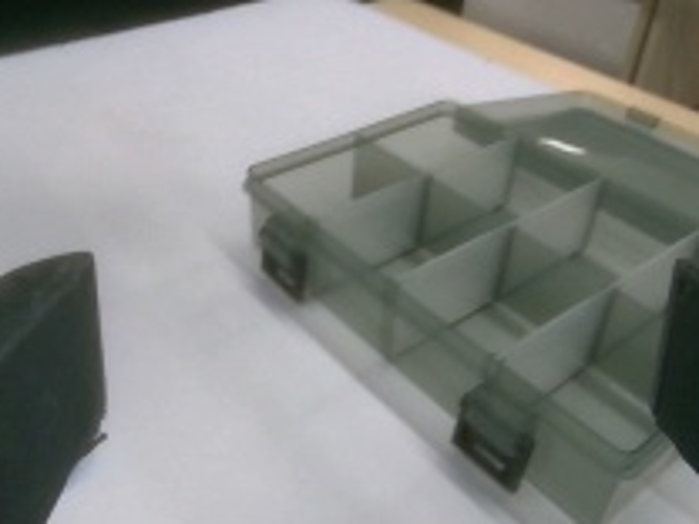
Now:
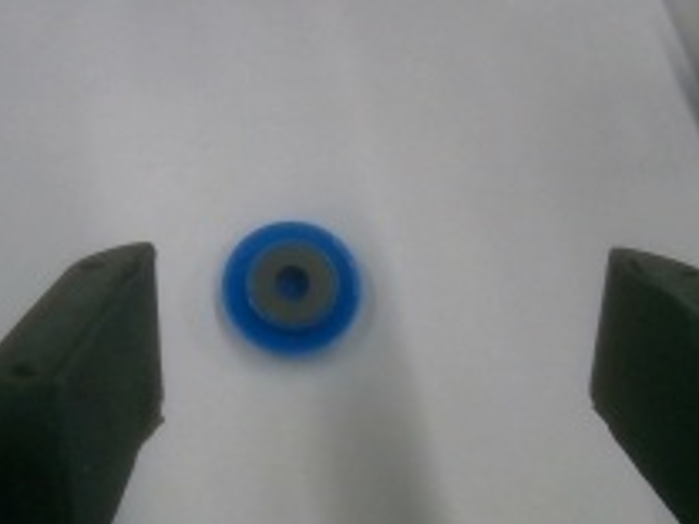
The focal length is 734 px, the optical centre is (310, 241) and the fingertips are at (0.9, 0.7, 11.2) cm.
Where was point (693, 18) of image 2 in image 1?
[245, 258]
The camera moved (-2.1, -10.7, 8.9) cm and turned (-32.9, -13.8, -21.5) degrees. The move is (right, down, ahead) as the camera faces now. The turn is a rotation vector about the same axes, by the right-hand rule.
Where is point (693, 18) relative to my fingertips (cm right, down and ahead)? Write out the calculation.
Match in image 1: (245, 258)
Lens distortion: small
Without the rotation = (245, 258) rotated by (32.9, 13.8, 21.5) degrees = (517, -197)
Disparity in y = -197 - 18 = -215 px
Pixels from centre = -197 - 241 = -438 px
Depth = (focal length * move down - pixels from centre * move ahead) / disparity = (734 * (-10.7) - (-438) * 8.9) / (-215) = (-7853.8 - (-3898.2)) / (-215) = -3955.6 / (-215) = 18.4 cm
Right of the camera = (x - centre x) * depth / focal length = (693 - 310) * 18.4 / 734 = 9.6 cm
Down from the camera = (y - centre y) * depth / focal length = (18 - 241) * 18.4 / 734 = -5.6 cm
From the fingertips = (right, down, depth) - fingertips = (9.6, -5.6, 18.4) - (0.9, 0.7, 11.2) = (8.7, -6.3, 7.2) cm
Between the fingers? no
